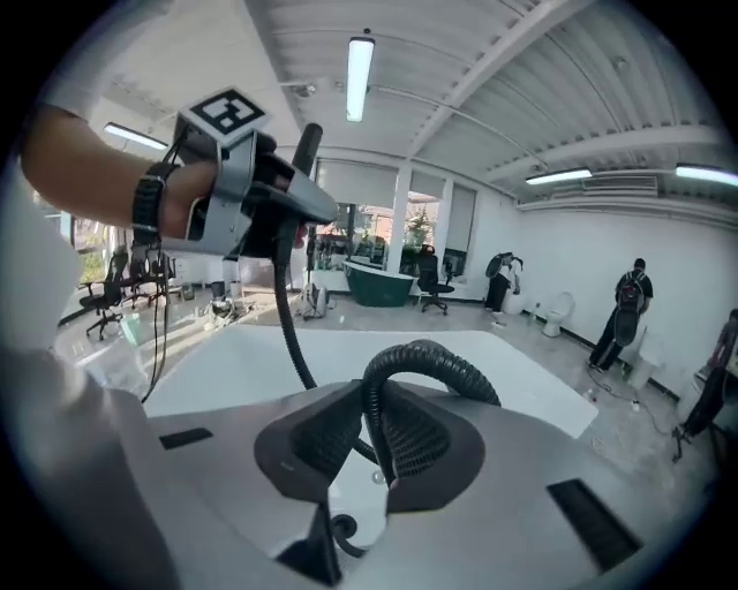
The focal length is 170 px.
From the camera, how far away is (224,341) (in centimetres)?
63.3

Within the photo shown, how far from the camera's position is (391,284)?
9.044 feet

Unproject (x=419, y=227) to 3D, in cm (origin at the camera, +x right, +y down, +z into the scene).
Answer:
(91.1, -139.6, 327.6)

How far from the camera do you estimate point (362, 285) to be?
108.85 inches

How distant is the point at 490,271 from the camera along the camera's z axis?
319.5 cm

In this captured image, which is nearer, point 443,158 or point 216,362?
point 216,362

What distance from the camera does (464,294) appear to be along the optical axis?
3.67 meters

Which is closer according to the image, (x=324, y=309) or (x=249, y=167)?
(x=249, y=167)

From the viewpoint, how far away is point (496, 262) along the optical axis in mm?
3126

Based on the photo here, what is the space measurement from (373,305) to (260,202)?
2.75m

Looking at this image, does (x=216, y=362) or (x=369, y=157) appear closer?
(x=216, y=362)

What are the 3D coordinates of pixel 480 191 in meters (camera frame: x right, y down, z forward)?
(2.291, -2.271, 3.057)

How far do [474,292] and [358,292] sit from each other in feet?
8.89

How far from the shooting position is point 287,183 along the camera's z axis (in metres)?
0.14

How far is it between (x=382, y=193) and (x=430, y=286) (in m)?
1.97

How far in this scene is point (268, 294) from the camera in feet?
8.77

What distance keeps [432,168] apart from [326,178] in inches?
80.64
